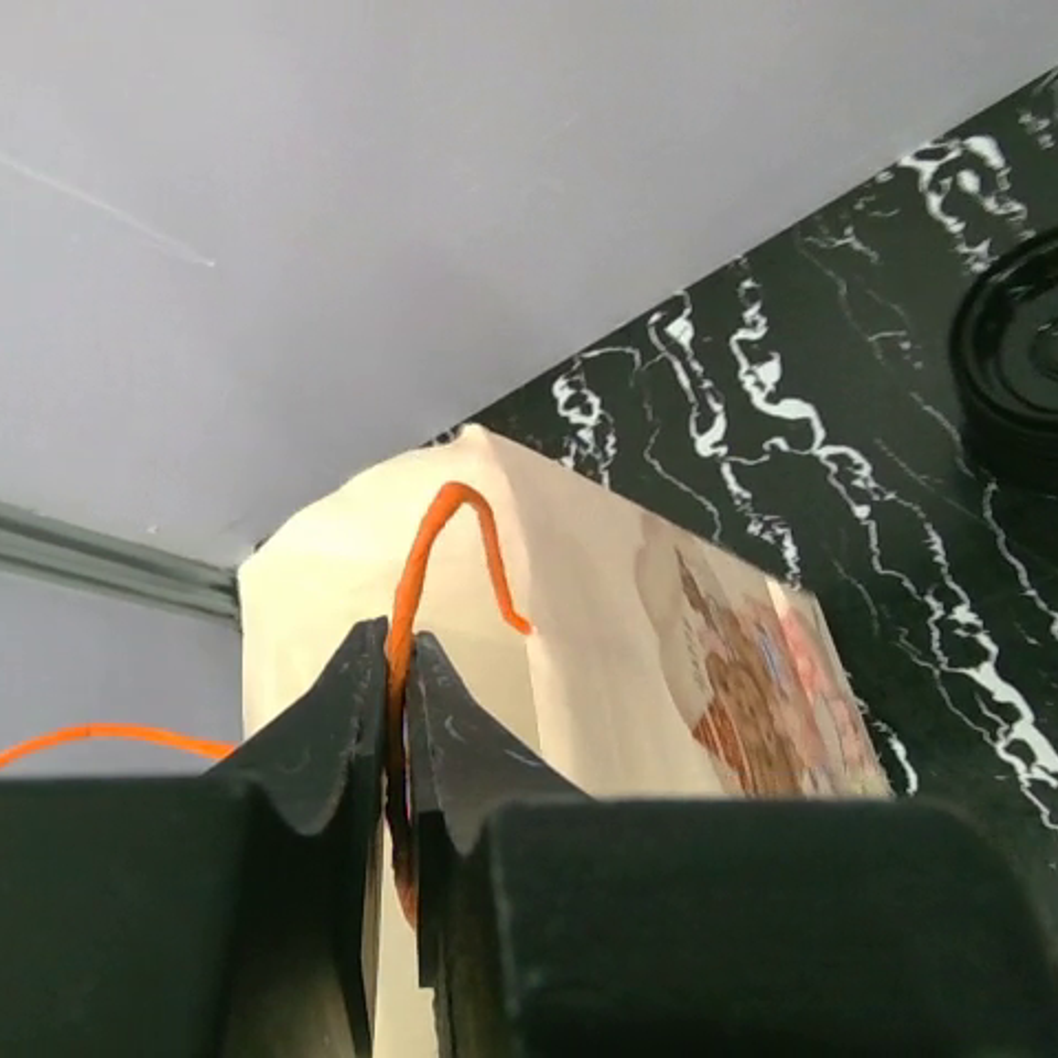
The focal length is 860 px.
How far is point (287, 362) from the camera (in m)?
0.494
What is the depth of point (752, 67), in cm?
40.1
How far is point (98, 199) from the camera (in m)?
0.367
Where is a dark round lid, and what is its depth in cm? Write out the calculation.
Location: (1034, 325)
Edges: (1032, 239), (1032, 483)
Apparent size = 483 - 239 = 244 px
Physical size ≈ 11.0 cm
Distance from the camera = focal length · physical size / apparent size = 860 · 11.0 / 244 = 38.8 cm
